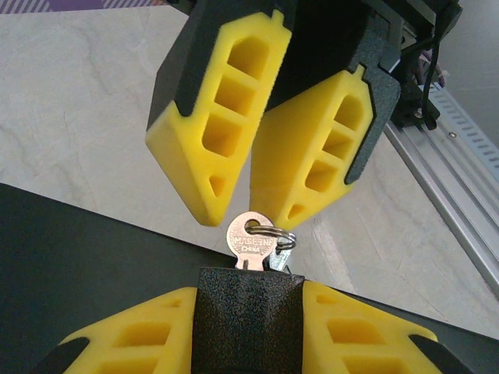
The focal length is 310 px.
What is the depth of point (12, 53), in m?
0.421
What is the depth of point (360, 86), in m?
0.100
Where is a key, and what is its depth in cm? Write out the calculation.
Pixel: (252, 249)
Edge pixels: (227, 239), (276, 242)
Apparent size = sqrt((276 - 227)^2 + (242 - 239)^2) = 49 px
Real size ≈ 1.6 cm
Distance = focal length * real size / apparent size = 310 * 1.6 / 49 = 10.1 cm
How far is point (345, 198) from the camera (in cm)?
34.2
